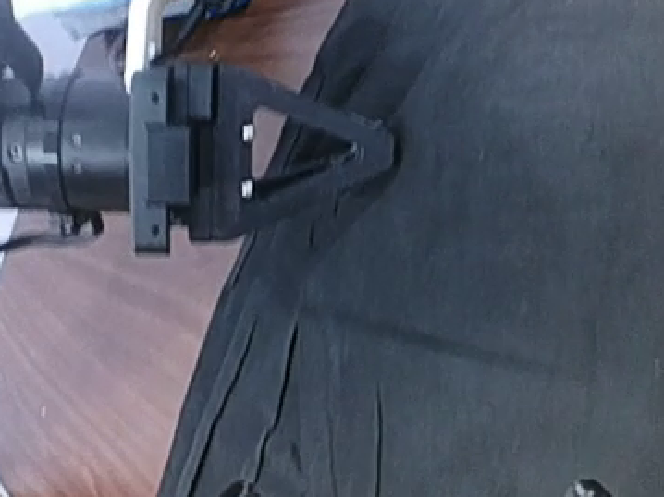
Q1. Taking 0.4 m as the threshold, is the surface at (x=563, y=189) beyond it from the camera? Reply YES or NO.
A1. NO

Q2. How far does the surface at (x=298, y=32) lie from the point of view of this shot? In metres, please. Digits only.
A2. 0.38

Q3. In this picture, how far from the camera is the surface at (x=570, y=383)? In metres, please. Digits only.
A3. 0.21

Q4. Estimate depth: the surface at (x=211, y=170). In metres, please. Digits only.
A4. 0.23

